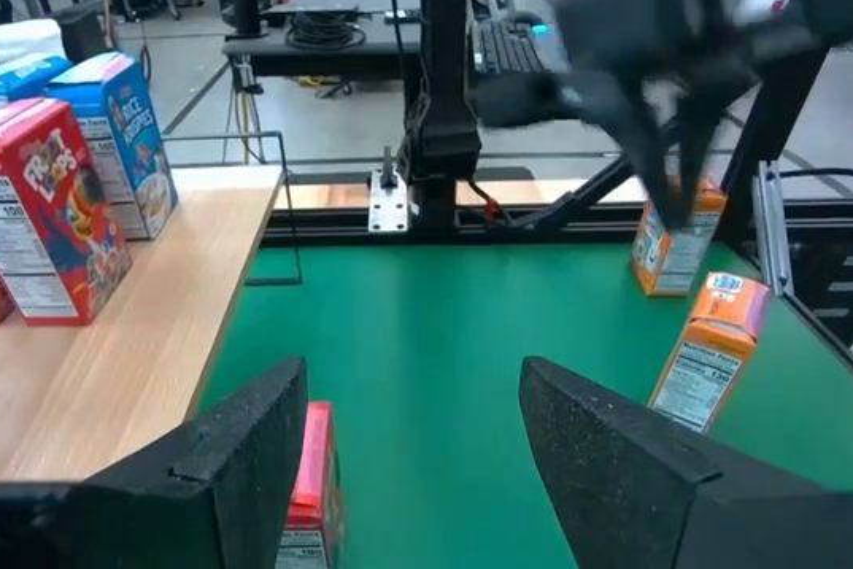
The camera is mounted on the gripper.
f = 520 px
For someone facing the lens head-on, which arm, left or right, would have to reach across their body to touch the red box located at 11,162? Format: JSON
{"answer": "left"}
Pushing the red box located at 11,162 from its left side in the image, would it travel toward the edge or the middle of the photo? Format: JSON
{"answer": "the middle"}
